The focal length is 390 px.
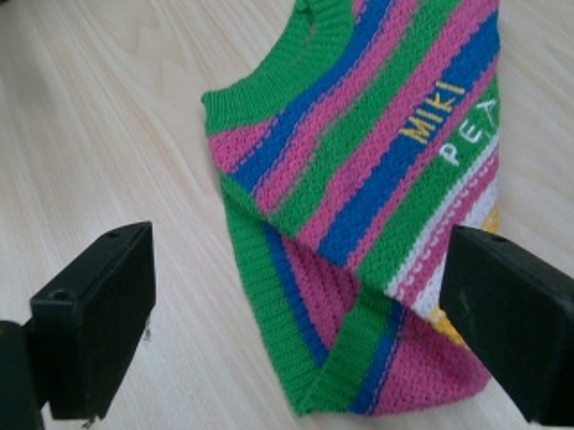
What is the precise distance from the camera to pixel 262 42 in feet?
0.764

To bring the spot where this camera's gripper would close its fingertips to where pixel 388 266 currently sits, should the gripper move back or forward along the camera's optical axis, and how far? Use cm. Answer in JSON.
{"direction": "forward", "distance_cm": 4.0}

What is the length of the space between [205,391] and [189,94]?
0.161 metres

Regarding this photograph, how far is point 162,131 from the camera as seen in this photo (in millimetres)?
218

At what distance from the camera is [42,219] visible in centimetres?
20.7

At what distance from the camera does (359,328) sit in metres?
0.166

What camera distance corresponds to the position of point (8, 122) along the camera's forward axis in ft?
0.760

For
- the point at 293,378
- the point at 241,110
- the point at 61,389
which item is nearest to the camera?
the point at 61,389

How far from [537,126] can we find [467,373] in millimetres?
126

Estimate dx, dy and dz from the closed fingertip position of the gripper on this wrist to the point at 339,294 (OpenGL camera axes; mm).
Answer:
(23, -29, -65)

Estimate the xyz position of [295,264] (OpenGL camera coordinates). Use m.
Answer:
(0.003, -0.023, -0.184)

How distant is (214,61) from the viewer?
23.2 cm

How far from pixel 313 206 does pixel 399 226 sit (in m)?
0.039

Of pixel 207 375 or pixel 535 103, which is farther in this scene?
pixel 535 103

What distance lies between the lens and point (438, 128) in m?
0.177

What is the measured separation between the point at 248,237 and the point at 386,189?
6.8 cm

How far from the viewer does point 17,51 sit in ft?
0.826

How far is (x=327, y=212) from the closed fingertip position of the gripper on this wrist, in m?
0.063

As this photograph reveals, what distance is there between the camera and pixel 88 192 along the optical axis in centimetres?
21.0

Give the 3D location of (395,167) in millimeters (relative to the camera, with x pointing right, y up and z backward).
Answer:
(48, 21, -177)

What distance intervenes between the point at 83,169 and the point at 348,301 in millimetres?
163

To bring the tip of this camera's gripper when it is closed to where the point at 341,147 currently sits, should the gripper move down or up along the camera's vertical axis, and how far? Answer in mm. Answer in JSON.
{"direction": "up", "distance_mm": 38}

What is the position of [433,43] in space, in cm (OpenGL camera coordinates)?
(6.9, 8.2, -19.1)

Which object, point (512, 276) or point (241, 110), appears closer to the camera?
point (512, 276)

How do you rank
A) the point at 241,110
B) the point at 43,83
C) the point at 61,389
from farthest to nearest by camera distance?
the point at 43,83 → the point at 241,110 → the point at 61,389

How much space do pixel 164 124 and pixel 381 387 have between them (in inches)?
6.84
